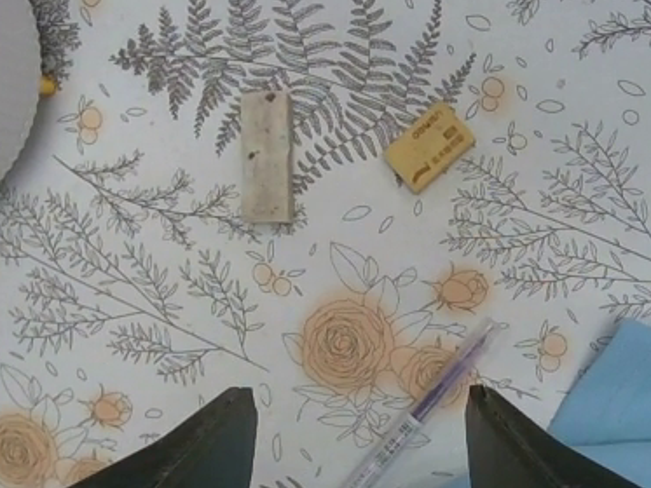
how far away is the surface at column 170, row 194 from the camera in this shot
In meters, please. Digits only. 0.314
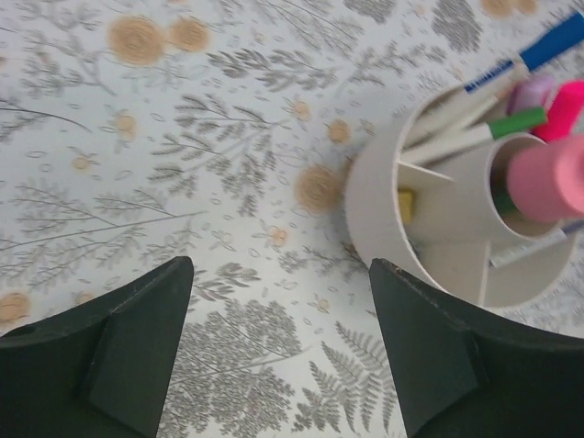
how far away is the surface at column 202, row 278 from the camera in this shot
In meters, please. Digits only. 0.267
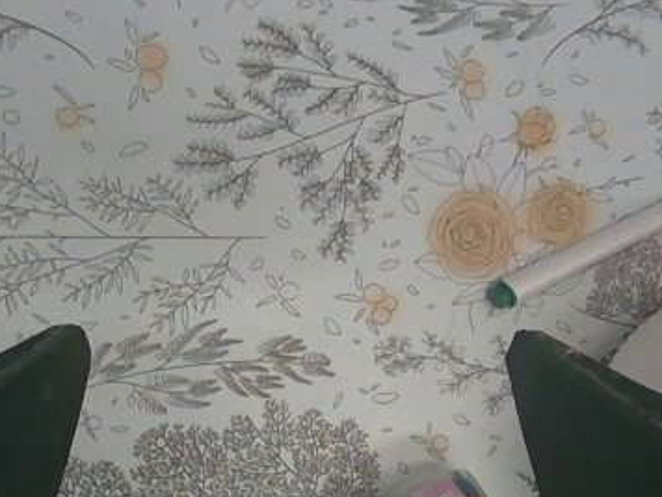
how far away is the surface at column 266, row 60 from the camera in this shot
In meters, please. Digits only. 0.311
